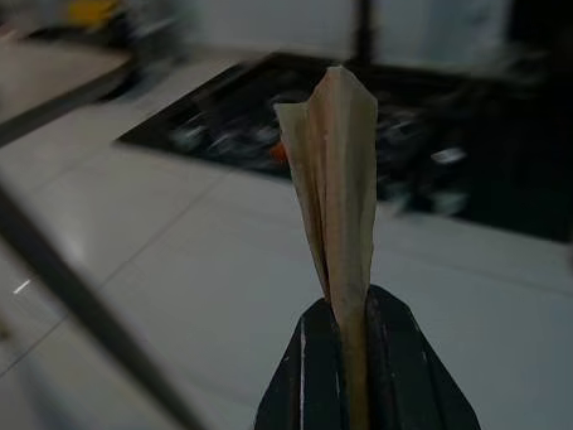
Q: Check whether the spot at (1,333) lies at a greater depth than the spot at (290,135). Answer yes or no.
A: Yes
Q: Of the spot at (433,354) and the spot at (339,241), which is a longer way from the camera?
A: spot at (339,241)
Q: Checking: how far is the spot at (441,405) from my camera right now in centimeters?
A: 7.3
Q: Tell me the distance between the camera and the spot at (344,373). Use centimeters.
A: 7.9
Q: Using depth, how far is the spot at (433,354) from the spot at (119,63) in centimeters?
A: 48.3
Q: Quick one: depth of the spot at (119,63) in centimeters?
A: 49.8
